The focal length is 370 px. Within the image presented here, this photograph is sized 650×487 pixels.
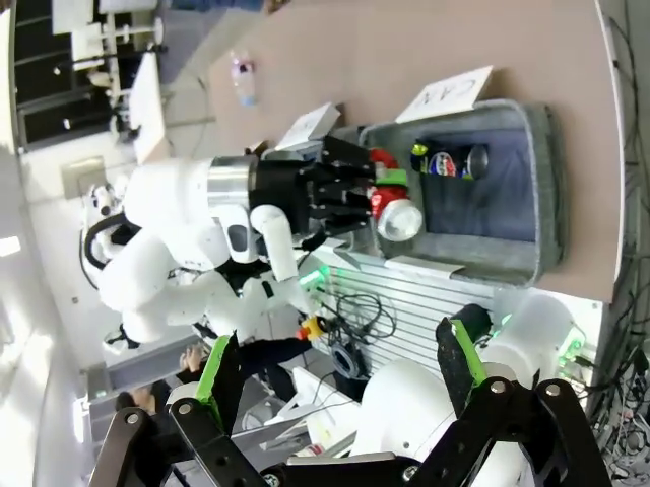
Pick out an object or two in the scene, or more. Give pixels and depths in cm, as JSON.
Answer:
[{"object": "blue can", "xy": [447, 161], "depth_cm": 50.8}, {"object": "basket", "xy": [543, 194], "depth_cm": 36.1}, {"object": "red can", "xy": [393, 212], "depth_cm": 38.8}]

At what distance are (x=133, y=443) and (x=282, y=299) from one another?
109.9cm

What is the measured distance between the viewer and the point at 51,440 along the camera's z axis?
2.42 m

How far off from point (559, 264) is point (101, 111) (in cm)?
604.1

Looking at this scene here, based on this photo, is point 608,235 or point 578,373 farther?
point 578,373

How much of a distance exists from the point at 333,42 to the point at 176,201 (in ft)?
1.56

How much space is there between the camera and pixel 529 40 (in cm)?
37.7

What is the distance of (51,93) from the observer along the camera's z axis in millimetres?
4089

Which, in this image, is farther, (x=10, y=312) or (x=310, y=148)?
(x=10, y=312)

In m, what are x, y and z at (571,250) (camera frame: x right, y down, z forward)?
(0.335, 0.000, 0.427)

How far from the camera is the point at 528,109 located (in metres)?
0.34

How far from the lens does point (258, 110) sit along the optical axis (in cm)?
97.9

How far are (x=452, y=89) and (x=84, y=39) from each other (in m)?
4.93

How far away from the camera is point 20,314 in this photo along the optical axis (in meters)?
2.98

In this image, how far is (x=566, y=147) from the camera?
15.45 inches

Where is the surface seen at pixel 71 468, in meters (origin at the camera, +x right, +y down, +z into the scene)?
(-2.448, 2.111, 2.513)

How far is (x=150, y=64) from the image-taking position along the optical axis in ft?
6.02

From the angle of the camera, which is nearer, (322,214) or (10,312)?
(322,214)
